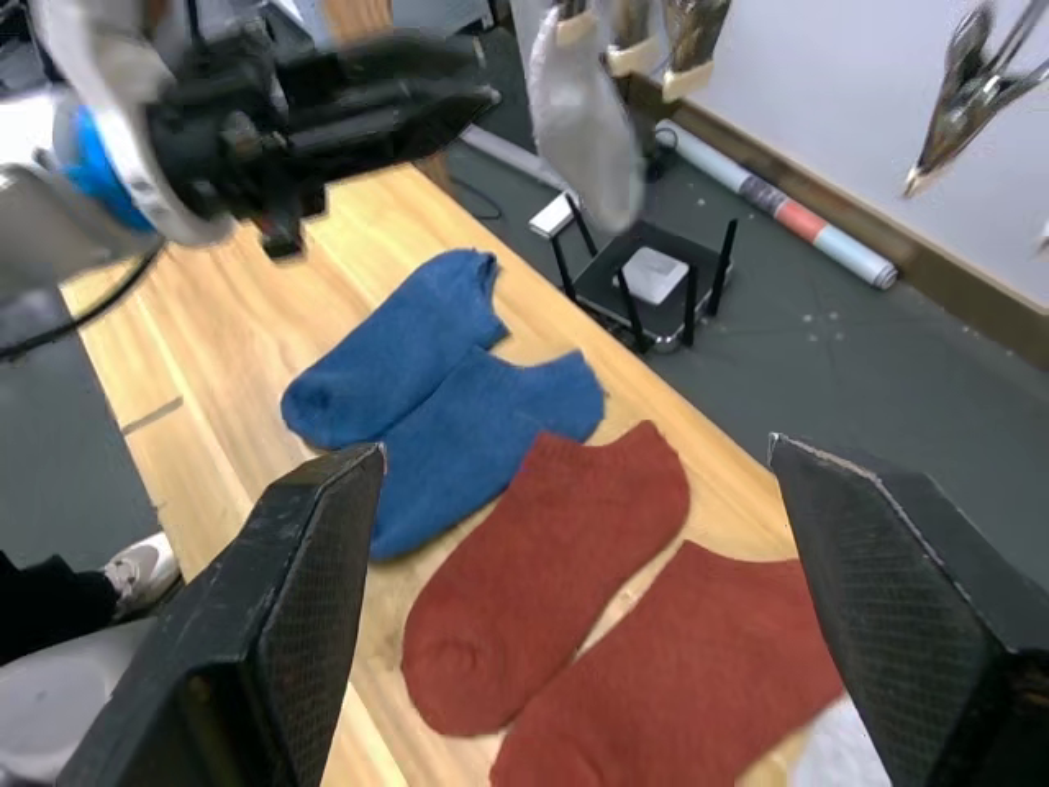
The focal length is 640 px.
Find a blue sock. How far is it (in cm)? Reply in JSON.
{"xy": [438, 315], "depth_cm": 44.5}
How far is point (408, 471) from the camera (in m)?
0.384
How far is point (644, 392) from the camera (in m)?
0.393
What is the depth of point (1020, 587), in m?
0.061
